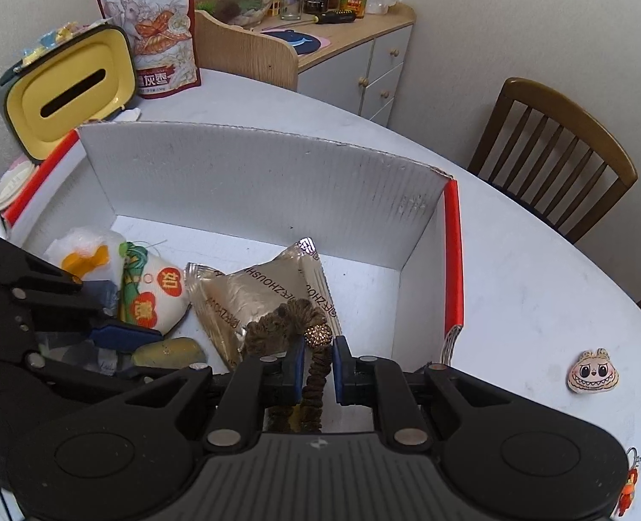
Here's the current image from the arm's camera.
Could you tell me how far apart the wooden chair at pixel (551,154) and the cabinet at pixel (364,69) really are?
Around 0.59 metres

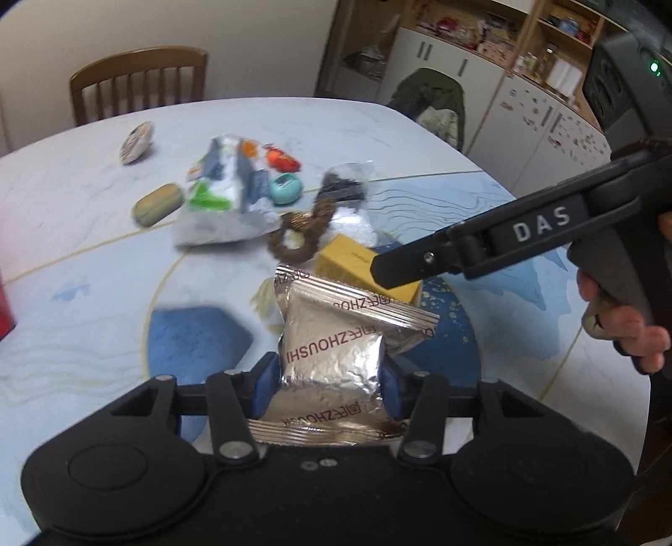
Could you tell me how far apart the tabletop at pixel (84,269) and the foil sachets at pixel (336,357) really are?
Around 0.21 metres

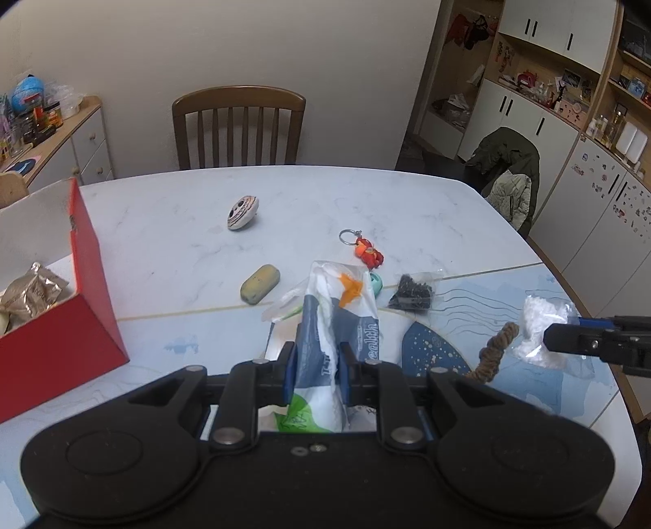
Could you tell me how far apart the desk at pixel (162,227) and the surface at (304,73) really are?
Around 0.93 metres

